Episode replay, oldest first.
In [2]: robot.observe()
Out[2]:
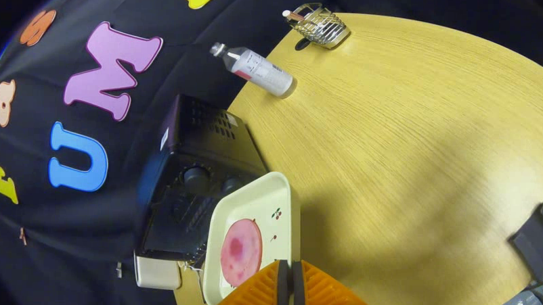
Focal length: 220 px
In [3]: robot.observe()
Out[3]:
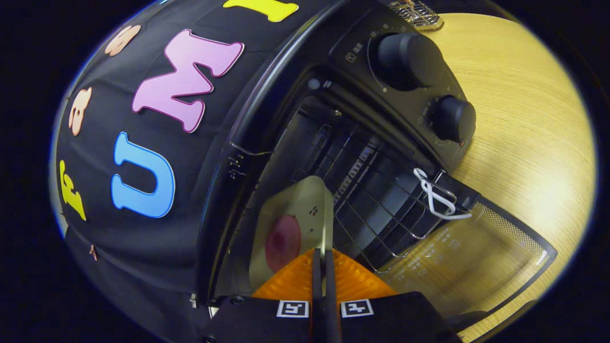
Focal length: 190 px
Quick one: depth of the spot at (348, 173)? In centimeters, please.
24.5
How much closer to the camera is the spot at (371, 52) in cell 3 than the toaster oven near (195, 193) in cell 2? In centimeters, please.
26.2
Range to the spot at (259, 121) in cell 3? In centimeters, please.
6.9
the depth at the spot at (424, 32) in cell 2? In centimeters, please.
23.9
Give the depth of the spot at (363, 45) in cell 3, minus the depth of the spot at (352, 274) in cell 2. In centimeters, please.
-16.2
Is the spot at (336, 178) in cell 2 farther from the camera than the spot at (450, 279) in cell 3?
Yes.
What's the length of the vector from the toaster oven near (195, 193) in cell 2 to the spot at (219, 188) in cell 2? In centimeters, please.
3.9
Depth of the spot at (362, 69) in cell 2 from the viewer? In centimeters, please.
32.7
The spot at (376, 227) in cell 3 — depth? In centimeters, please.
18.5
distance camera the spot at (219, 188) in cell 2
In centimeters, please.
34.3
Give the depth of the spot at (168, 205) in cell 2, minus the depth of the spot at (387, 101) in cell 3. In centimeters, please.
24.9
